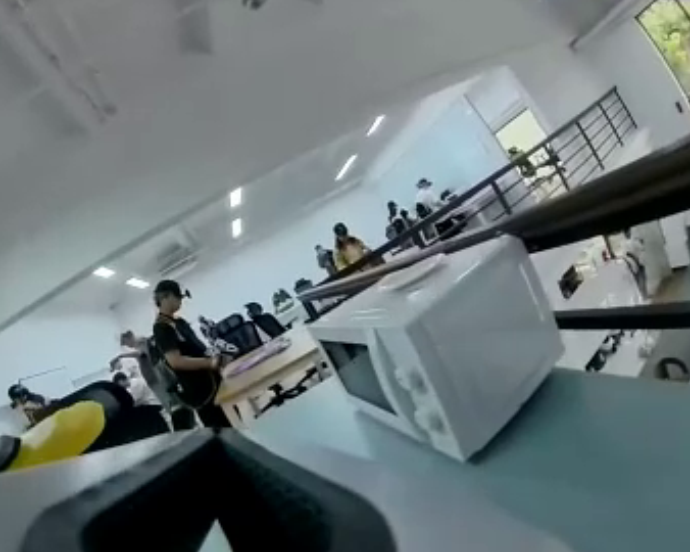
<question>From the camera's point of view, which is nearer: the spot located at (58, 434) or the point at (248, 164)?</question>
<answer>the spot located at (58, 434)</answer>
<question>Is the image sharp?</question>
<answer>No, the image is rather soft and blurry, especially in the background.</answer>
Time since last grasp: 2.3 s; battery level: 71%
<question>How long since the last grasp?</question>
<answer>It has been 2.3 s since the last grasp.</answer>
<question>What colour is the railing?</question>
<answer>The railing is black or very dark.</answer>
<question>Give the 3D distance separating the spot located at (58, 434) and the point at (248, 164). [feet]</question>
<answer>8.5 ft</answer>
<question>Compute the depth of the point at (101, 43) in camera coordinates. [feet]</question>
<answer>5.0 ft</answer>
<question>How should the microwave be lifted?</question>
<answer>From underneath, with two hands</answer>
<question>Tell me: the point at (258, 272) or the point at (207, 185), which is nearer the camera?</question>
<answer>the point at (207, 185)</answer>
